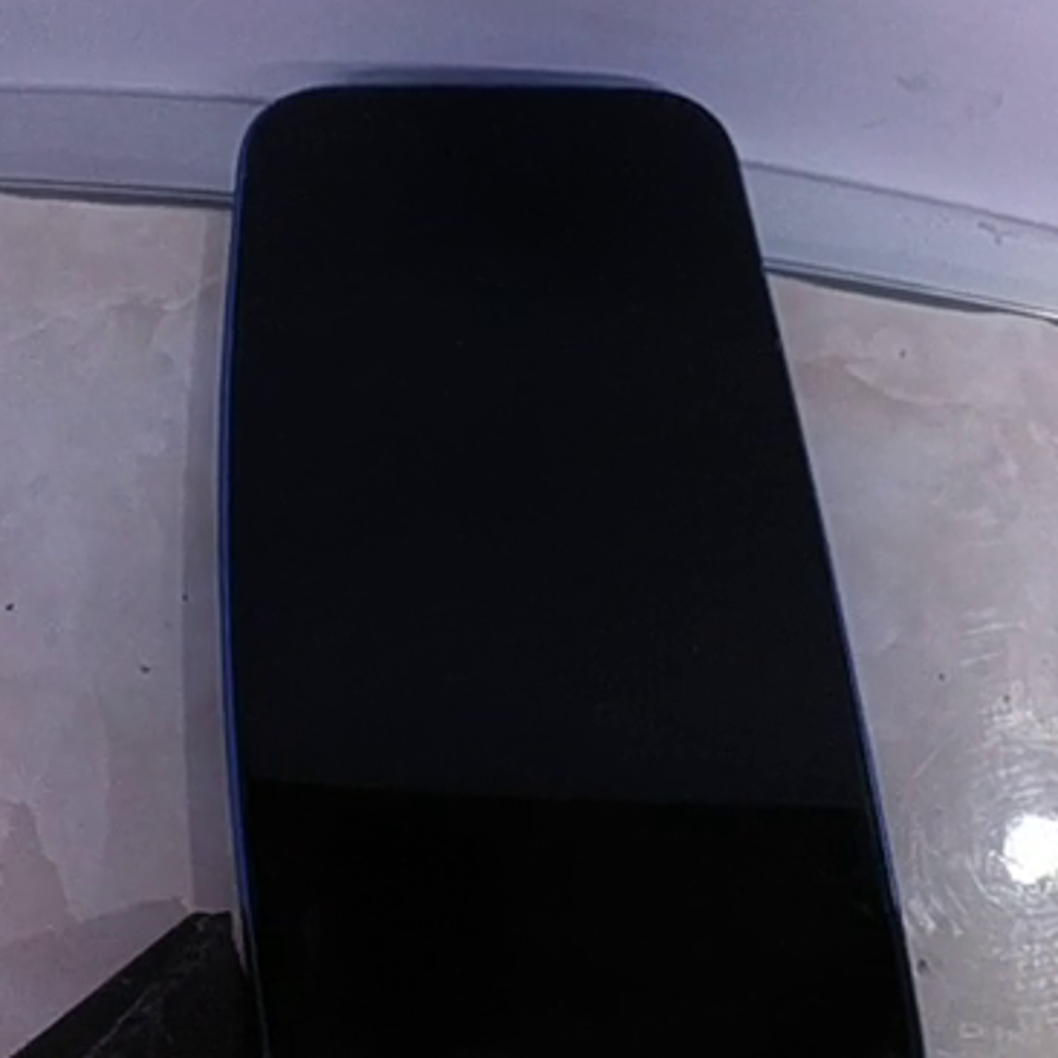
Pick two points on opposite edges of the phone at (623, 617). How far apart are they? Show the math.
True size ~ 7.1 cm
Opposite edges: (225, 649), (839, 601)
Apparent size = sqrt((839 - 225)**2 + (649 - 601)**2) = 616 px
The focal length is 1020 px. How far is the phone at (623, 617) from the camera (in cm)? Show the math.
Distance from the camera = focal length * true size / apparent size = 1020 * 7.1 / 616 = 11.8 cm
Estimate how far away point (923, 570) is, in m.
0.14
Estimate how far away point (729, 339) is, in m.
0.13
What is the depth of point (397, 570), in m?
0.11
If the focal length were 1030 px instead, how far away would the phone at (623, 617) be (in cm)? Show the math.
Distance from the camera = focal length * true size / apparent size = 1030 * 7.1 / 616 = 11.9 cm
